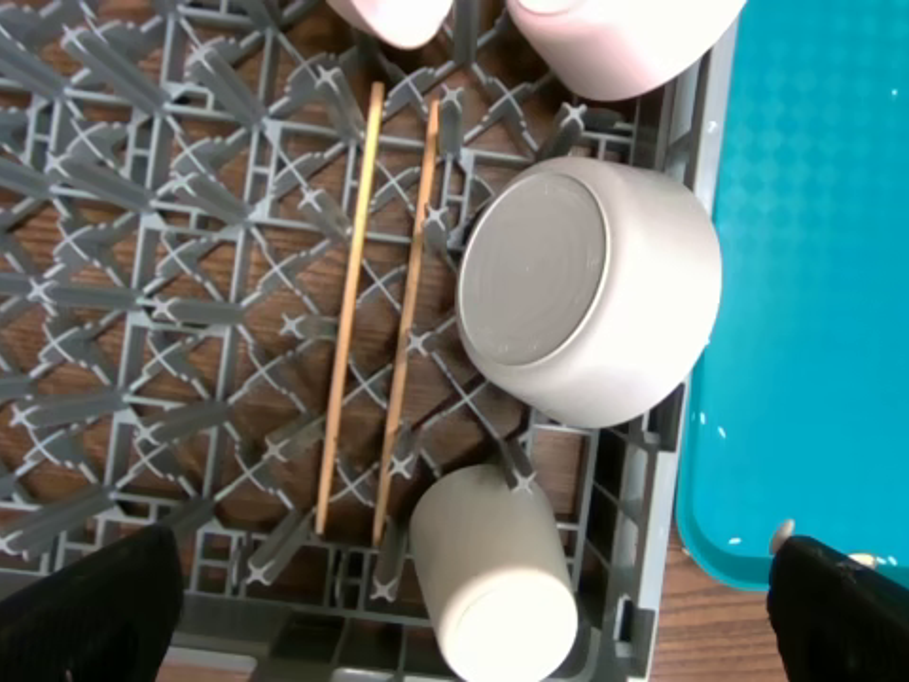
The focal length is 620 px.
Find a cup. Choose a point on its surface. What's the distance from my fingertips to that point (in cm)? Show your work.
Where the fingertips would meet: at (473, 560), depth ≈ 9.5 cm
Cup: at (497, 567), depth ≈ 24.0 cm
Ahead = object depth − fingertip depth = 24.0 − 9.5 = 14.5 cm
Right of the fingertips ≈ 0.8 cm
Down from the fingertips ≈ 5.4 cm
Distance = √(ahead² + right² + down²) = √(14.5² + 0.8² + 5.4²) = 15.5 cm
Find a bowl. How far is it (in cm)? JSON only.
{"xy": [582, 285], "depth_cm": 22.4}
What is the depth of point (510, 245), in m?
0.26
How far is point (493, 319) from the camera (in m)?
0.26
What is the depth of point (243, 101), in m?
0.31
